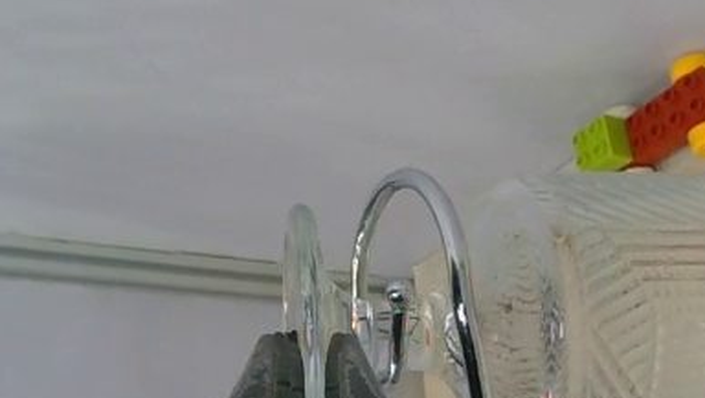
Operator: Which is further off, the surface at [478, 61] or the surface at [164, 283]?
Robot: surface at [164, 283]
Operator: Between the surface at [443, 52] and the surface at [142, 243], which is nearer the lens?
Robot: surface at [443, 52]
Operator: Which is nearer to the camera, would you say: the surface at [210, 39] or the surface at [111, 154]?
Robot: surface at [210, 39]
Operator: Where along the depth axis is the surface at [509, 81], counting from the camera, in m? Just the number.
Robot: 0.528
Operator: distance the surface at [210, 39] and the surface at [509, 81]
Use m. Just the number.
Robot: 0.196
